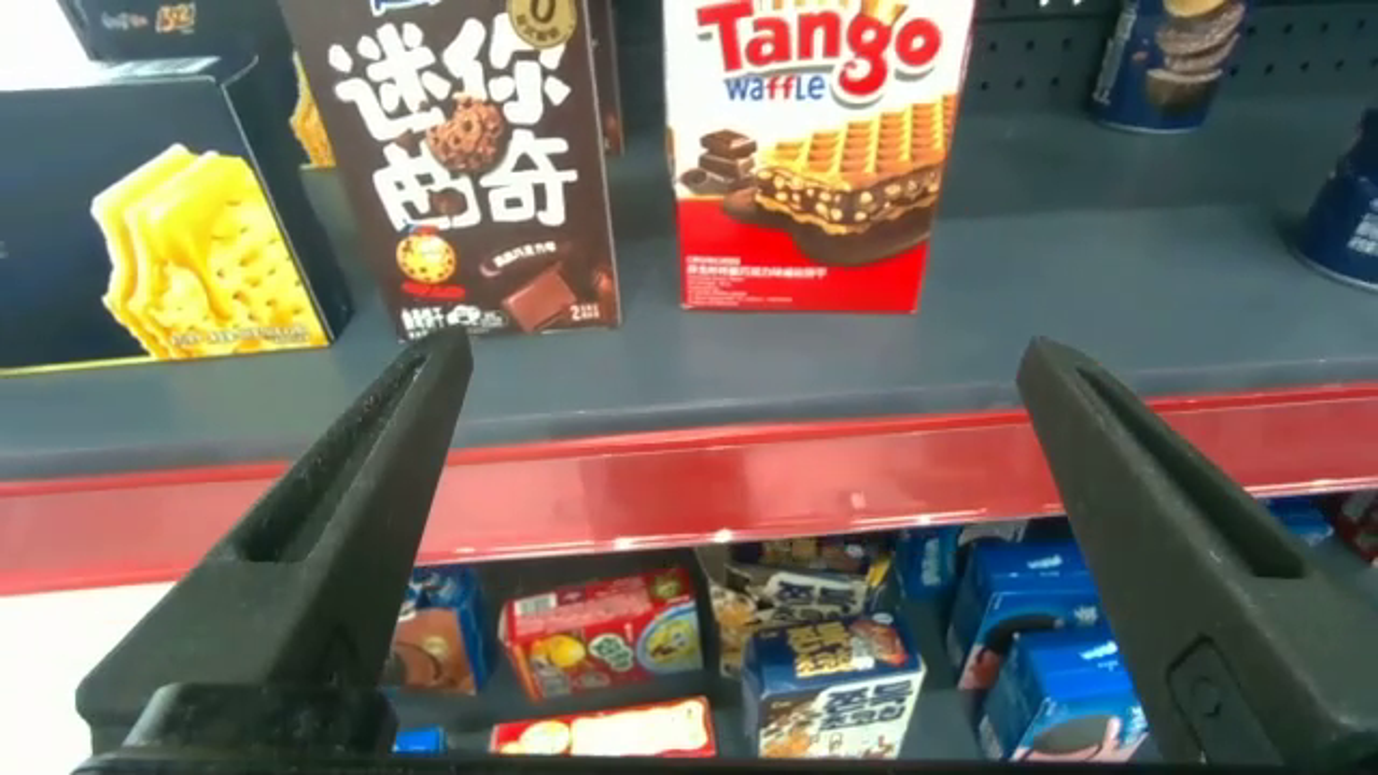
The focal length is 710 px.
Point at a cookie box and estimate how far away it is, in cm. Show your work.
Location: (599, 633)
Opposite edges: (506, 652), (696, 616)
Size in pixels = √((696 - 506)² + (652 - 616)²) = 193 px
Actual size ≈ 15.8 cm
Depth = focal length × actual size / size in pixels = 710 × 15.8 / 193 = 58.1 cm
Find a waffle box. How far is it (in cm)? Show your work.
Location: (810, 82)
Opposite edges: (672, 156), (948, 156)
Size in pixels = 948 - 672 = 276 px
Actual size ≈ 9.7 cm
Depth = focal length × actual size / size in pixels = 710 × 9.7 / 276 = 25.0 cm
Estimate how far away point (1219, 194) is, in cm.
37.6
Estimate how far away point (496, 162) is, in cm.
23.8
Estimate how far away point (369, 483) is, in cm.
8.9
